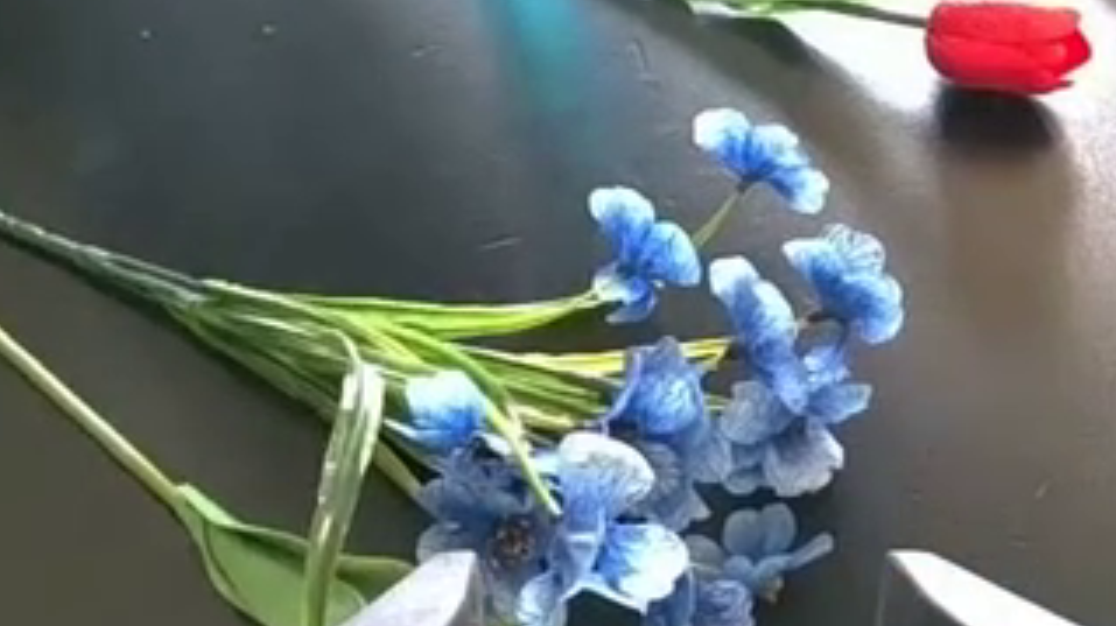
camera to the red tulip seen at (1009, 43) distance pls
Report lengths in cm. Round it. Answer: 33 cm, roughly.
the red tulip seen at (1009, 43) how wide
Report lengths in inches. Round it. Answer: I'd put it at 1 in.
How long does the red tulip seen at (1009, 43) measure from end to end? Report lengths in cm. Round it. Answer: Best guess, 5 cm.
